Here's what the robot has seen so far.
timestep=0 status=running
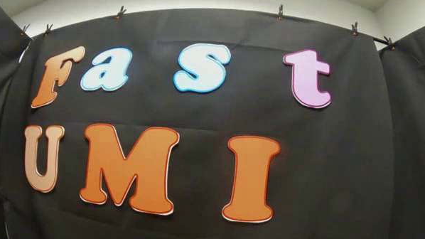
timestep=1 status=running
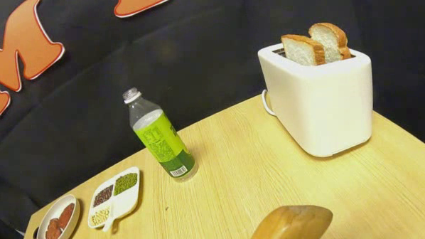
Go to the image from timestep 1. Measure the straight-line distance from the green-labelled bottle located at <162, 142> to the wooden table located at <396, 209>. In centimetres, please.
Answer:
Around 36.2 cm.
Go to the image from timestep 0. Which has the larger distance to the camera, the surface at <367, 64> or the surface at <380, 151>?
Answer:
The surface at <367, 64>.
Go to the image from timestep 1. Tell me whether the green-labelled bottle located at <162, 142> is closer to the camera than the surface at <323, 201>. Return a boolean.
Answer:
False
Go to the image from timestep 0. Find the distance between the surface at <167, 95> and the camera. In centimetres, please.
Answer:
Around 77.7 cm.
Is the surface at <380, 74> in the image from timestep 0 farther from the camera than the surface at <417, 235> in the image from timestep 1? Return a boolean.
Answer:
True
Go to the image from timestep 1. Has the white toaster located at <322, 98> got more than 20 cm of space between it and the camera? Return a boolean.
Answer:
True
